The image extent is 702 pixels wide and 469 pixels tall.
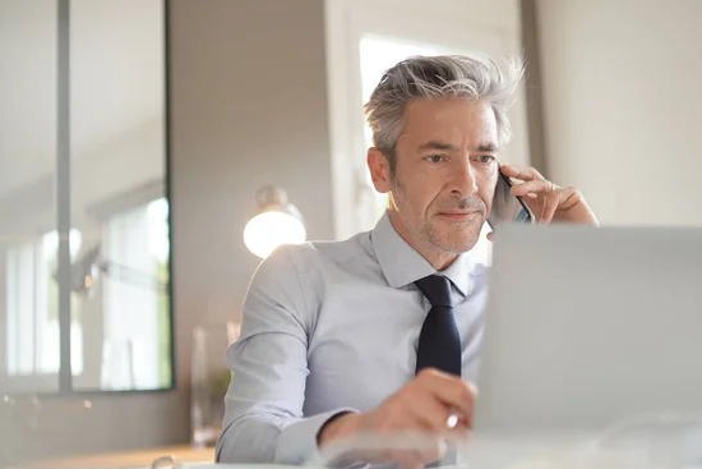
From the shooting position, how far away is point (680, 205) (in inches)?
122

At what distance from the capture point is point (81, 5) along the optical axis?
2430mm

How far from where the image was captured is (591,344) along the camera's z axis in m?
0.82

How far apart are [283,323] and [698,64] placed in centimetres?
210

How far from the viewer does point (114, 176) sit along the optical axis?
240cm

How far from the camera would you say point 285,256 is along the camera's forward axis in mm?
1640

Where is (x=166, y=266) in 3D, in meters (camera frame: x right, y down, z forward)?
(-0.49, 0.08, 2.48)

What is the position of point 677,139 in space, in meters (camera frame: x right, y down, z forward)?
(1.09, -0.32, 3.12)

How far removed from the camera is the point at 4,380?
2190mm

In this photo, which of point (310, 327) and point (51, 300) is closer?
point (310, 327)

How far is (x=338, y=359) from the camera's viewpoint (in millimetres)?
1567

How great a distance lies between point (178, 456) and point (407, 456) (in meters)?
1.26

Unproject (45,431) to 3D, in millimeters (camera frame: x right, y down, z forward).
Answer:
(-726, 467, 2245)

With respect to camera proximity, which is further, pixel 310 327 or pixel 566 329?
pixel 310 327

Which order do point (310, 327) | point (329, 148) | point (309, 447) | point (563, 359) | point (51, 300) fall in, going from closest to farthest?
point (563, 359) → point (309, 447) → point (310, 327) → point (51, 300) → point (329, 148)

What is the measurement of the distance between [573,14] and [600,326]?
9.48ft

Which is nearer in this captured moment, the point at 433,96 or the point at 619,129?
the point at 433,96

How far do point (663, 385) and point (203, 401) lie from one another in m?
1.73

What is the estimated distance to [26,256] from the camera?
2.25m

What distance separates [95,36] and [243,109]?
483mm

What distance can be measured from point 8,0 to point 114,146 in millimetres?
435

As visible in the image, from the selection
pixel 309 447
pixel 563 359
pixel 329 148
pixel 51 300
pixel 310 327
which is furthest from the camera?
pixel 329 148

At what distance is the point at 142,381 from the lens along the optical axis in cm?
240
